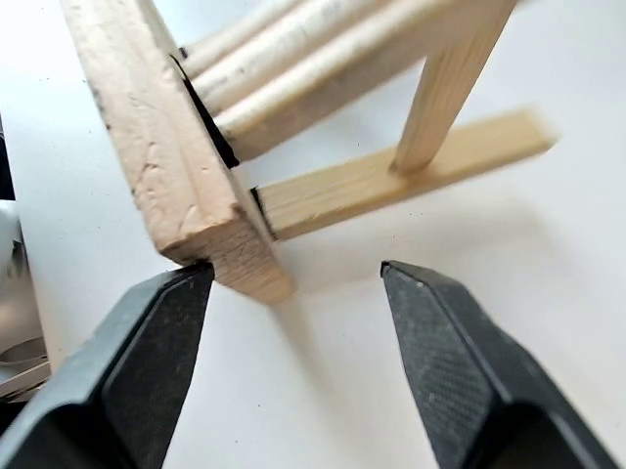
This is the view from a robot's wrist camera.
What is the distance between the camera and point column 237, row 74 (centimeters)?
9.2
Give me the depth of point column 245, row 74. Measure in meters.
0.091
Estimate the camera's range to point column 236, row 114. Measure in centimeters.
9.2
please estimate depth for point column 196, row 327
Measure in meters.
0.085
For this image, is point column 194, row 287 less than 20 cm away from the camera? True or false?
true
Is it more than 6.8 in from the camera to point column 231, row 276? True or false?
false
